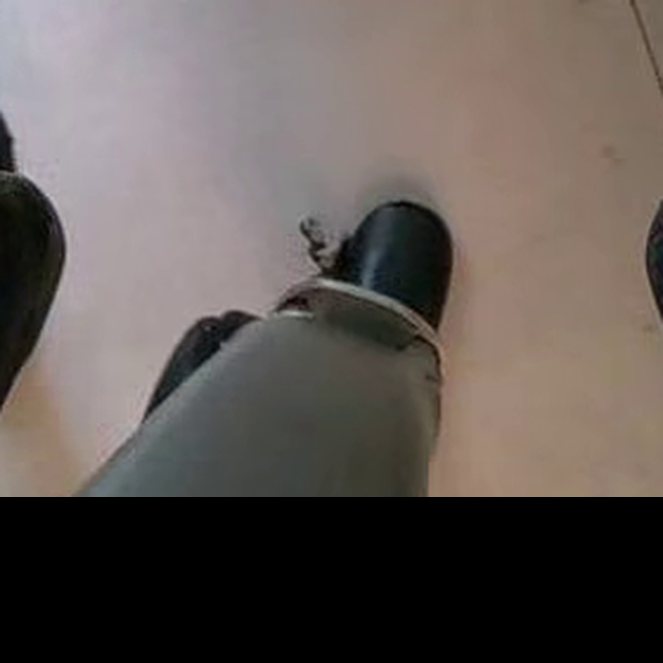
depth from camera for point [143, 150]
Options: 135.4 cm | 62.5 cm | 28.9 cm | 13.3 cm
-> 62.5 cm
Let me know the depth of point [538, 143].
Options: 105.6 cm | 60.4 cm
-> 60.4 cm
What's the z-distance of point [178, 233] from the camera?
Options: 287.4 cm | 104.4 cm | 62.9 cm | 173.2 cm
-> 62.9 cm
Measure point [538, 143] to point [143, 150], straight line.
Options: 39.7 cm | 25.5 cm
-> 25.5 cm
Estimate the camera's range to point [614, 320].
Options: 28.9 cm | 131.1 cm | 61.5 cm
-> 61.5 cm
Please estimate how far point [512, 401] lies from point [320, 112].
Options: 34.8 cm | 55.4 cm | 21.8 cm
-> 21.8 cm
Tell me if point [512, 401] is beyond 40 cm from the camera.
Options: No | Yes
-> Yes
